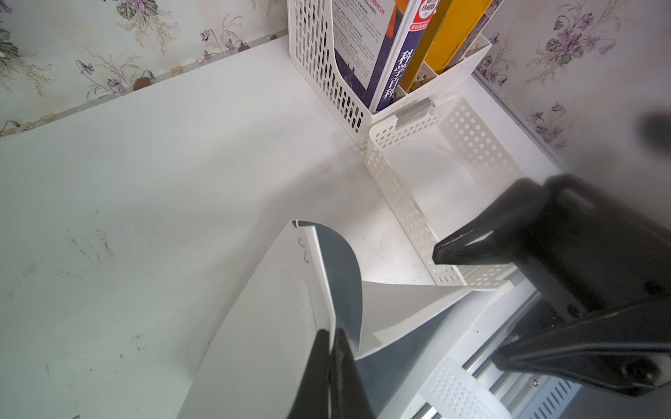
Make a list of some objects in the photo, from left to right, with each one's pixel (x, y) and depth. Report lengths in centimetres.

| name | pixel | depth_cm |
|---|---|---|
| white plastic basket | [310, 31] | 41.9 |
| blue book | [375, 41] | 33.4 |
| white plastic basket | [437, 168] | 47.4 |
| yellow book | [453, 21] | 41.7 |

